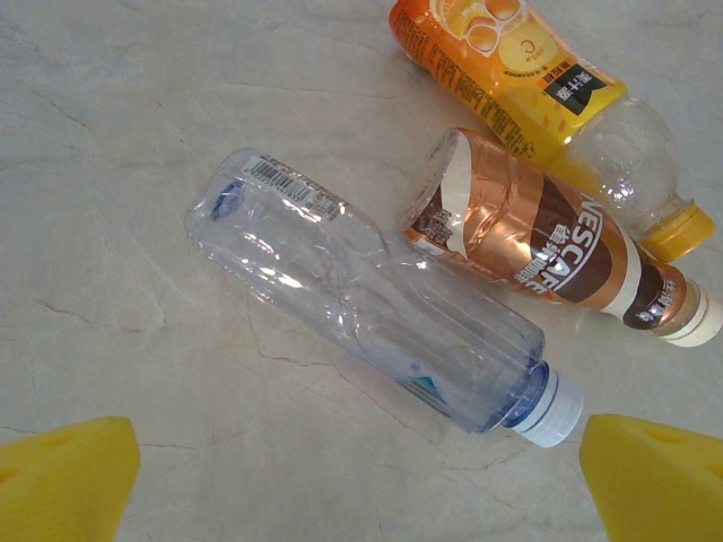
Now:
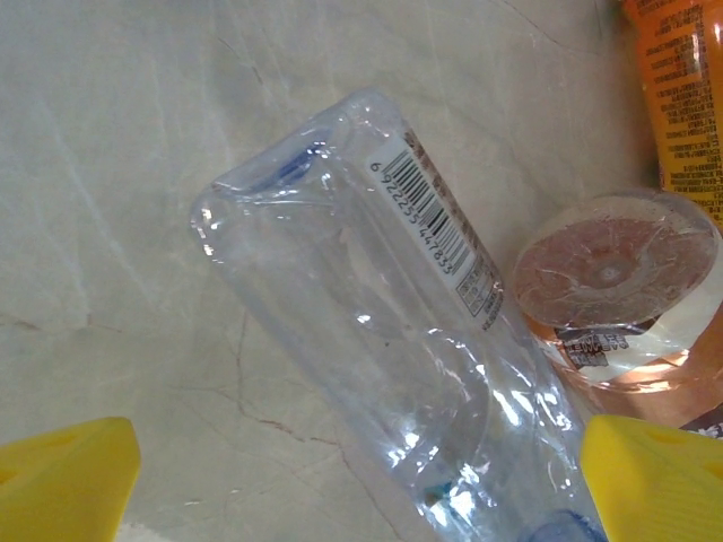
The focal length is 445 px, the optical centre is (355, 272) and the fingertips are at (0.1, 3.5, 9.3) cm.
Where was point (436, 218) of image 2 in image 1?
[285, 181]
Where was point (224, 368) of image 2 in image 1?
[243, 331]
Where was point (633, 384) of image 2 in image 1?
[474, 238]
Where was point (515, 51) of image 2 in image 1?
[363, 113]
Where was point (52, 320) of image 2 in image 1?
[147, 325]
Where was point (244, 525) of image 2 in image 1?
[284, 428]
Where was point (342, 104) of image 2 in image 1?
[228, 157]
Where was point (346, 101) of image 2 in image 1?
[229, 156]
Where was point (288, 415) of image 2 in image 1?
[291, 352]
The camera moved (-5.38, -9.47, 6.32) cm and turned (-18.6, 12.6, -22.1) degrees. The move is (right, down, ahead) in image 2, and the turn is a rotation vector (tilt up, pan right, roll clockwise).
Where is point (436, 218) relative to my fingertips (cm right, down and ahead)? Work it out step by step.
Same point in image 1: (285, 181)
Lens distortion: small
Without the rotation = (285, 181) rotated by (18.6, -12.6, 22.1) degrees = (243, -40)
Parallax in y = -40 - 218 = -258 px
Pixels from centre = -40 - 272 = -312 px
Depth = (focal length * move down - pixels from centre * move ahead) / parallax = (445 * (-9.47) - (-312) * 6.32) / (-258) = (-4214.15 - (-1971.84)) / (-258) = -2242.31 / (-258) = 8.7 cm
Right of the camera = (x - centre x) * depth / focal length = (436 - 355) * 8.7 / 445 = 1.6 cm
Down from the camera = (y - centre y) * depth / focal length = (218 - 272) * 8.7 / 445 = -1.1 cm
From the fingertips = (right, down, depth) - fingertips = (1.6, -1.1, 8.7) - (0.1, 3.5, 9.3) = (1.5, -4.6, -0.6) cm
Would closing now pinch that exact spot? no
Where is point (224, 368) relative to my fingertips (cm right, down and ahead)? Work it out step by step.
Same point in image 1: (243, 331)
Lens distortion: small
Without the rotation = (243, 331) rotated by (18.6, -12.6, 22.1) degrees = (141, 114)
Parallax in y = 114 - 368 = -254 px
Pixels from centre = 114 - 272 = -158 px
Depth = (focal length * move down - pixels from centre * move ahead) / parallax = (445 * (-9.47) - (-158) * 6.32) / (-254) = (-4214.15 - (-998.56)) / (-254) = -3215.59 / (-254) = 12.7 cm
Right of the camera = (x - centre x) * depth / focal length = (224 - 355) * 12.7 / 445 = -3.7 cm
Down from the camera = (y - centre y) * depth / focal length = (368 - 272) * 12.7 / 445 = 2.7 cm
From the fingertips = (right, down, depth) - fingertips = (-3.7, 2.7, 12.7) - (0.1, 3.5, 9.3) = (-3.8, -0.8, 3.4) cm
Would closing now pinch that exact spot? no
